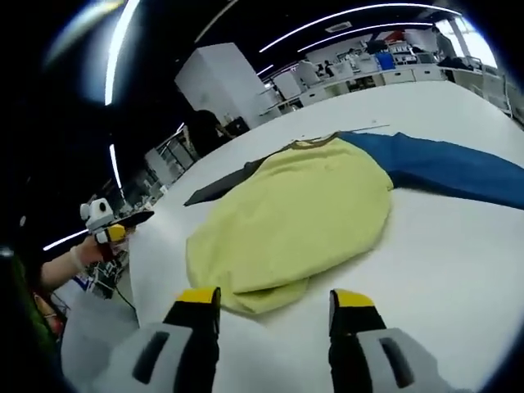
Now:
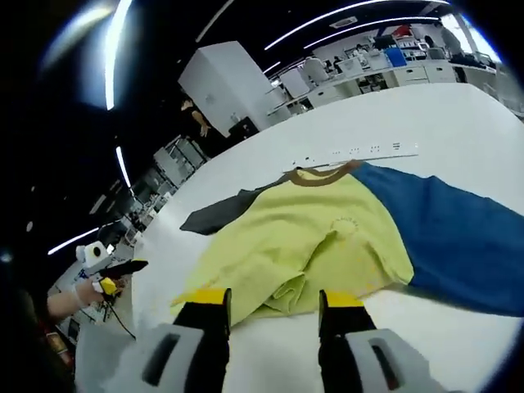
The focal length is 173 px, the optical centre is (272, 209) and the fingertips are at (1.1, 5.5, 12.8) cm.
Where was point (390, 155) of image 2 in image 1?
[369, 127]
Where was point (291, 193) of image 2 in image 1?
[292, 155]
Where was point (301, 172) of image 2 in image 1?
[299, 142]
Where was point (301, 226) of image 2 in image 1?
[299, 177]
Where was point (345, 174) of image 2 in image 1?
[334, 138]
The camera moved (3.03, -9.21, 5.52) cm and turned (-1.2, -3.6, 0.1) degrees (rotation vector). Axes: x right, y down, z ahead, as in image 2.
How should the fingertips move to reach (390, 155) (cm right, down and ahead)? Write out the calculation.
Match in image 1: (369, 127)
Lens distortion: too large to triangulate
Estimated depth ≈ 22.5 cm
Right of the camera ≈ 19.5 cm
Down from the camera ≈ -8.8 cm
From the fingertips = (right, down, depth) - fingertips = (19.5, -8.8, 22.5) - (1.1, 5.5, 12.8) = (18.4, -14.3, 9.7) cm
Is that point where the fingertips would close? no
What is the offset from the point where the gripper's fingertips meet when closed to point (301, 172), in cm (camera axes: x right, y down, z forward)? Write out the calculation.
Match in image 1: (299, 142)
Lens distortion: too large to triangulate
Estimated depth ≈ 31.5 cm
Right of the camera ≈ 5.5 cm
Down from the camera ≈ -6.9 cm
From the fingertips = (right, down, depth) - fingertips = (5.5, -6.9, 31.5) - (1.1, 5.5, 12.8) = (4.4, -12.4, 18.7) cm
Is that point where the fingertips would close? no
